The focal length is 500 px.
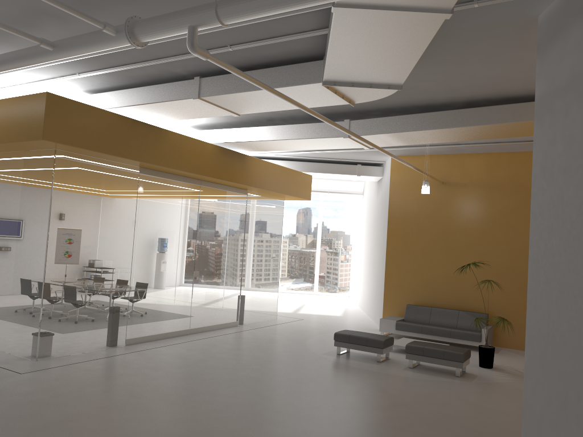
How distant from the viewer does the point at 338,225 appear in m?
21.2

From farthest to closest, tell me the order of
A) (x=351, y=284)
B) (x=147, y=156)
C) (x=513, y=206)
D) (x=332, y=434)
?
(x=351, y=284)
(x=513, y=206)
(x=147, y=156)
(x=332, y=434)

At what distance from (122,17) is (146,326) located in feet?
19.2

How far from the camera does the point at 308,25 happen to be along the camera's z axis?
5694 millimetres

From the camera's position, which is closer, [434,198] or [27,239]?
[27,239]

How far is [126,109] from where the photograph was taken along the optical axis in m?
8.45

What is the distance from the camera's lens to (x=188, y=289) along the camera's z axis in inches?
418

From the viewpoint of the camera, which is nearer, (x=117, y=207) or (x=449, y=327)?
(x=117, y=207)

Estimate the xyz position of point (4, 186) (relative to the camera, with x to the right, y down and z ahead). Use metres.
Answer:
(-4.84, -0.53, 8.51)

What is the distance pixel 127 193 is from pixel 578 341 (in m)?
7.45

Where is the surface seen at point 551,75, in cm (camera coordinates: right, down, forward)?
(246, -135, 477)

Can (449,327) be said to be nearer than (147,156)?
No

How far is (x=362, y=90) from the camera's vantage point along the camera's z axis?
662 cm

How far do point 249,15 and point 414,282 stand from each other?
958cm

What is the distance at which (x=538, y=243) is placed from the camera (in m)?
4.81

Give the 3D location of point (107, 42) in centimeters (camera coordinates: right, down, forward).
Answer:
(-190, -182, 522)

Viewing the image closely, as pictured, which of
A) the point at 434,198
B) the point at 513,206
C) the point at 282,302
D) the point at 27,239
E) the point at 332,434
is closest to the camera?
the point at 332,434

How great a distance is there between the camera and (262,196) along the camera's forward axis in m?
12.8

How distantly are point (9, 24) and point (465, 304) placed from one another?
10496 millimetres

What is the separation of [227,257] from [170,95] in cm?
484

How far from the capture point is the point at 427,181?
1050cm

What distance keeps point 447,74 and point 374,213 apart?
28.8 ft

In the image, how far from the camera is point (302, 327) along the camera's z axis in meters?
12.5
